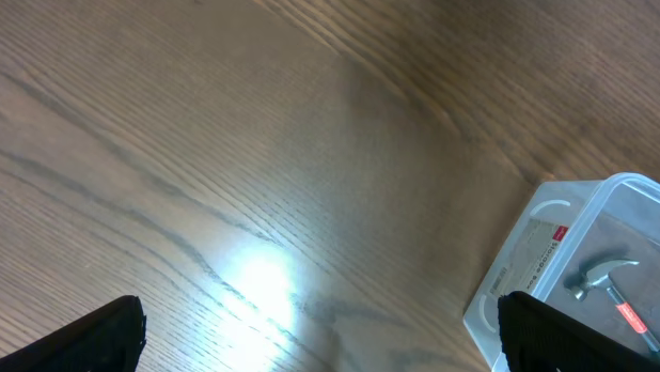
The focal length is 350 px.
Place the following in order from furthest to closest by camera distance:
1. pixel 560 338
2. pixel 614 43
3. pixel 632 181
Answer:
pixel 614 43
pixel 632 181
pixel 560 338

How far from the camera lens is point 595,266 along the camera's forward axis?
0.333 metres

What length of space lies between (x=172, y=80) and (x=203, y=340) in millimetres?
257

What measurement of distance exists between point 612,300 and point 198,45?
475 millimetres

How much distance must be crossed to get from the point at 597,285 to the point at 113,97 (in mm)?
504

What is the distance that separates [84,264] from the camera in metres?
0.343

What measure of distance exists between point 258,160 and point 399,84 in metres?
0.153

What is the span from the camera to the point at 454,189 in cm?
33.6

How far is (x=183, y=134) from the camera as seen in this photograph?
0.335 m

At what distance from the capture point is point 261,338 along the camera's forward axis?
0.345 meters

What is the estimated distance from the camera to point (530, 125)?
1.089 feet

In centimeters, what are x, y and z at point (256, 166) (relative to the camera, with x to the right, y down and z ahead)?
(-7.1, -1.9, 33.6)

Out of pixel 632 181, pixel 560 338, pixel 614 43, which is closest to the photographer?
pixel 560 338

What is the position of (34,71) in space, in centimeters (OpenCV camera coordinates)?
(-28.4, -11.0, 33.3)

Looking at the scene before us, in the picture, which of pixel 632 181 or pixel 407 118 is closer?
pixel 632 181

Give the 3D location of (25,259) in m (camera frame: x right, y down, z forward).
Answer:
(-0.302, 0.072, 0.343)

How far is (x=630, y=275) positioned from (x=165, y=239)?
1.511ft

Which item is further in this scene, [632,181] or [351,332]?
[351,332]

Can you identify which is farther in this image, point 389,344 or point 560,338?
point 389,344

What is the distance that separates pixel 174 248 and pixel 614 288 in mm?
433

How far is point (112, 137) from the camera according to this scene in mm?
336

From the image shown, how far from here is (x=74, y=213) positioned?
34.0cm

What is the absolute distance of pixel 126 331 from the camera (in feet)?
0.282
